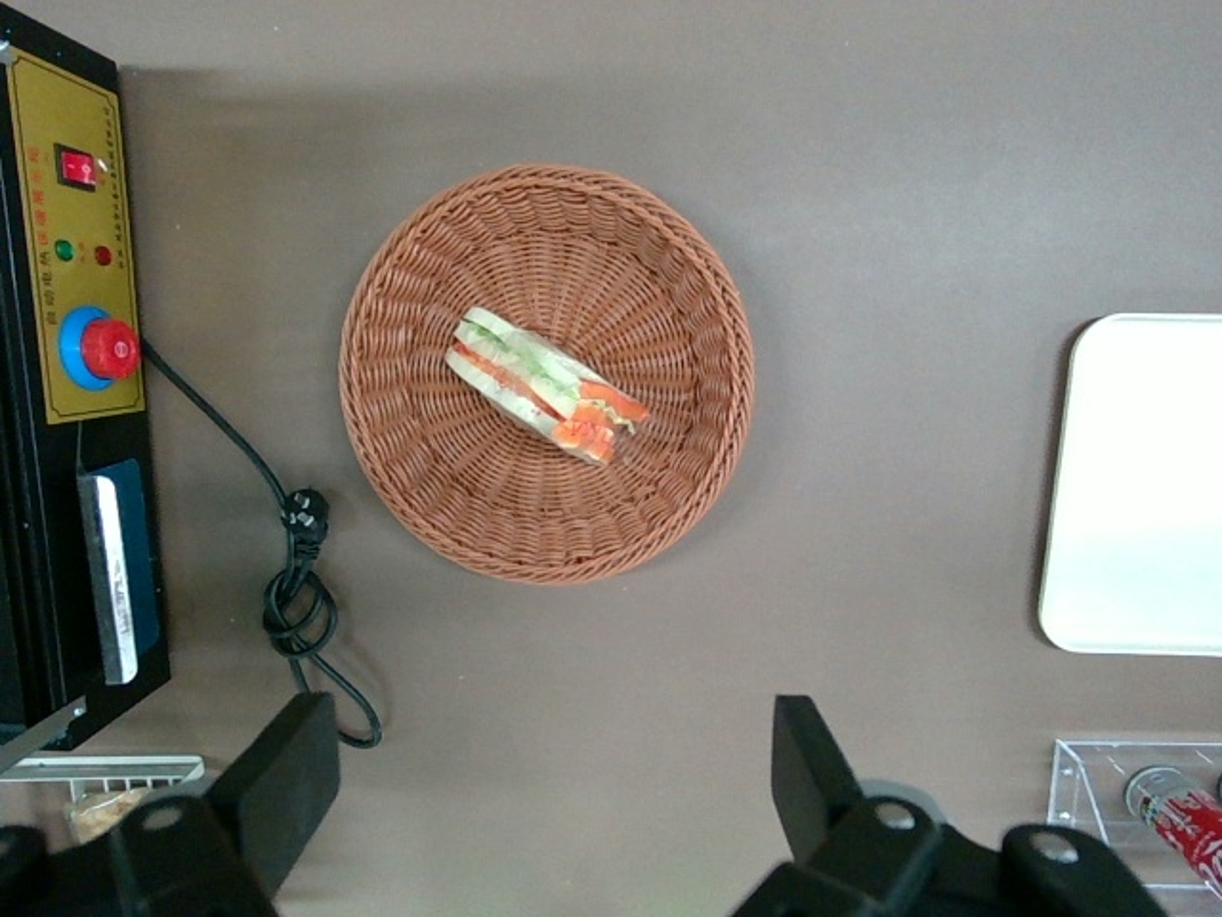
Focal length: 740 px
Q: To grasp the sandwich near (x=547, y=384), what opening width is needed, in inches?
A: 2.0 in
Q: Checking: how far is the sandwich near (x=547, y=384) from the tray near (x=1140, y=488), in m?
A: 0.466 m
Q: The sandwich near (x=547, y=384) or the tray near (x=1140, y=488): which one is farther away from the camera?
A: The tray
